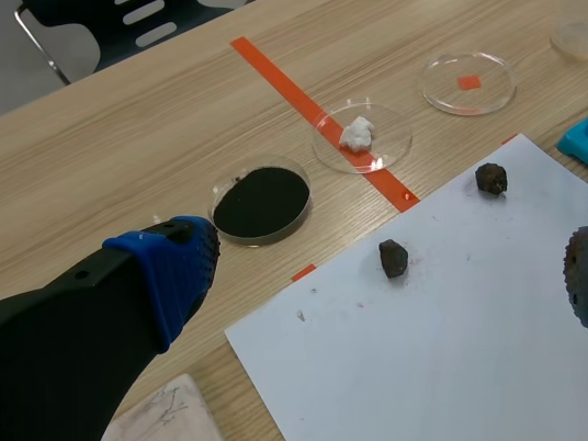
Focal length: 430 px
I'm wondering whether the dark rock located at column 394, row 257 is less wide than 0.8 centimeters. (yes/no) No.
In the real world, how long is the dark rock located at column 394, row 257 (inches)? Approx. 1.1 inches.
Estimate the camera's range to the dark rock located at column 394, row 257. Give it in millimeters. Approx. 308 millimeters.
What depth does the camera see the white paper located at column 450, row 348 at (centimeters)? Approx. 28.5 centimeters.
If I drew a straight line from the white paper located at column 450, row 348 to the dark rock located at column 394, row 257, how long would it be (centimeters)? Approx. 7.2 centimeters.
